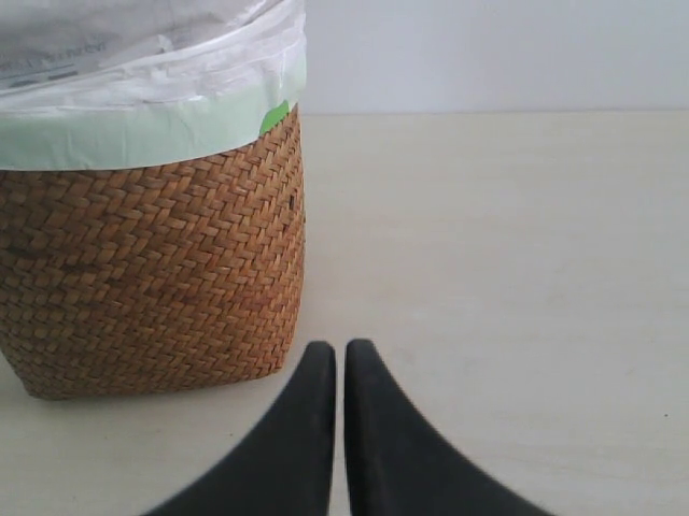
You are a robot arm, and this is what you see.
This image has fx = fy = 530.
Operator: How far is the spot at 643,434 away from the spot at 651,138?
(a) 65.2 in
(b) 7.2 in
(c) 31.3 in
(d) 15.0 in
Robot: (d) 15.0 in
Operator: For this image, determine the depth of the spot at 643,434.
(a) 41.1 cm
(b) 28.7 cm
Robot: (b) 28.7 cm
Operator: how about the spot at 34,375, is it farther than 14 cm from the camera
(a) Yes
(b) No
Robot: (a) Yes
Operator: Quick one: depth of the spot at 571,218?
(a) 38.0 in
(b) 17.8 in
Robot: (b) 17.8 in
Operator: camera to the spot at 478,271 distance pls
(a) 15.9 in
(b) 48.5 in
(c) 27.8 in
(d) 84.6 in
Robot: (a) 15.9 in
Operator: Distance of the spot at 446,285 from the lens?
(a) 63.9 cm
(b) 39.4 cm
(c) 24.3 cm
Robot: (b) 39.4 cm
